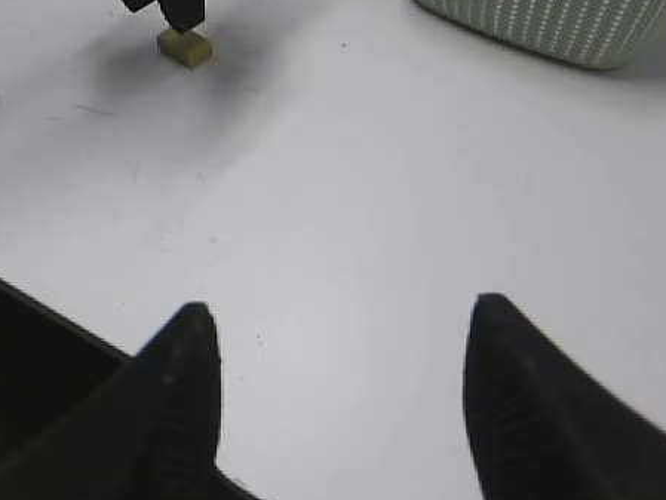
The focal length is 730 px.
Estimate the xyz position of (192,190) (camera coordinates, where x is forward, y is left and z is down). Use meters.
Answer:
(0.426, 0.082, -0.035)

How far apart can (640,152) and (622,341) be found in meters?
0.137

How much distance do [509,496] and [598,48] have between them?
426 mm

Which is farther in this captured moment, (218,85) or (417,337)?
(218,85)

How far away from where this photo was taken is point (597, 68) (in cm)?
48.5

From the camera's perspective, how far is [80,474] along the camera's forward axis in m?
0.075

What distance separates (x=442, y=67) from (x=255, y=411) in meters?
0.267

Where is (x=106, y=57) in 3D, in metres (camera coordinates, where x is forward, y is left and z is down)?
(0.493, 0.154, -0.131)

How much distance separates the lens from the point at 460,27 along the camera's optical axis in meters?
0.513

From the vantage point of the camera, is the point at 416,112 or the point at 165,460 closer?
the point at 165,460

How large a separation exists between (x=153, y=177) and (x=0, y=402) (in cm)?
81.6

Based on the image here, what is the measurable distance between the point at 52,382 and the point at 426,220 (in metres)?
0.878

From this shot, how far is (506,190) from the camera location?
425 millimetres

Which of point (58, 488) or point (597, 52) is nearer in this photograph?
point (58, 488)

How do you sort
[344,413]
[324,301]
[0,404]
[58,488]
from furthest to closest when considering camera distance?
[0,404] → [324,301] → [344,413] → [58,488]

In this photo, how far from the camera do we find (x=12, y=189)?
1.403ft

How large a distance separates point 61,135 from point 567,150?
0.312 meters

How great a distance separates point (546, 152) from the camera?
44.2 cm

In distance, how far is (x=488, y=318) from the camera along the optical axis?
0.358 feet

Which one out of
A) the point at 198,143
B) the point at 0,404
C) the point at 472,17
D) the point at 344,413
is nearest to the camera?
the point at 344,413

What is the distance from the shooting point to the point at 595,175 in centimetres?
43.1

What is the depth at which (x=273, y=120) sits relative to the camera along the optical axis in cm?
45.9

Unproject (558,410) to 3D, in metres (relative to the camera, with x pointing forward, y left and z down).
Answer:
(0.085, -0.026, 0.018)
